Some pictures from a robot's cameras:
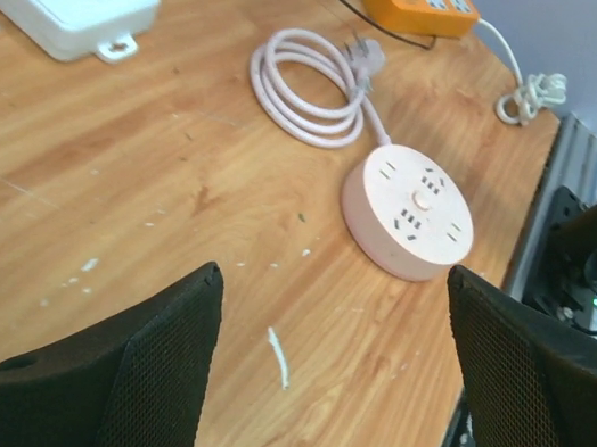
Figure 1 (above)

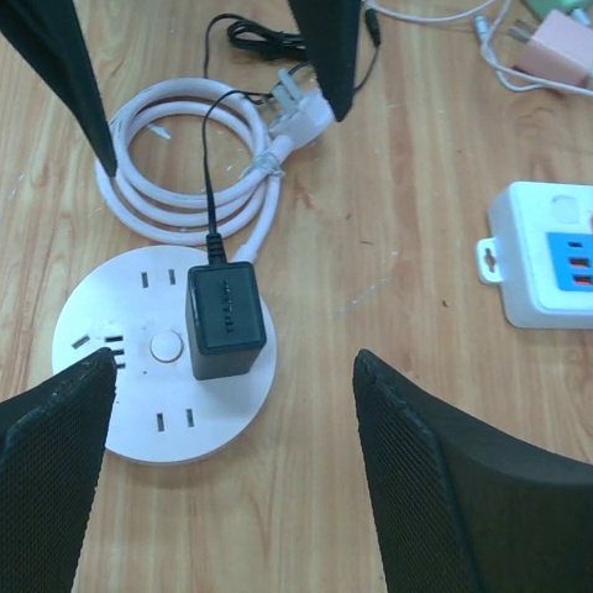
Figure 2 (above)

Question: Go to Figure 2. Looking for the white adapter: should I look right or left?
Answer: left

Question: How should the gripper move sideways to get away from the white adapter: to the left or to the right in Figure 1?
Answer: right

